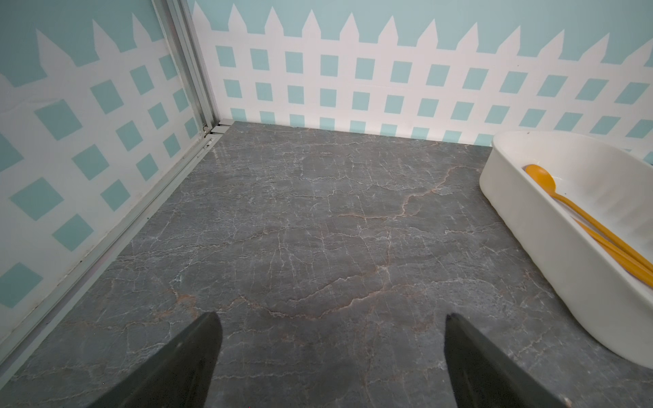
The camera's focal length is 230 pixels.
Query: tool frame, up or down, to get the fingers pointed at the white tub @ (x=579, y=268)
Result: Move the gripper down.
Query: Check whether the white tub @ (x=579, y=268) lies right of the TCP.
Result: Yes.
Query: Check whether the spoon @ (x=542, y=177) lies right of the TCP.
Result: Yes.
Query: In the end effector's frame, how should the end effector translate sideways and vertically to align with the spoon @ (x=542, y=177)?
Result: Move 294 mm right and 30 mm down.
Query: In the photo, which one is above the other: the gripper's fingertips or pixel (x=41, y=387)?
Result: The gripper's fingertips appear above pixel (x=41, y=387) in the photo.
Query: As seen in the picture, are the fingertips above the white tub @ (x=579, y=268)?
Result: No.
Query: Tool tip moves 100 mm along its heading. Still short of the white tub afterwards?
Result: No.
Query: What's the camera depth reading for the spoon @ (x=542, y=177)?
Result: Close to 312 mm.
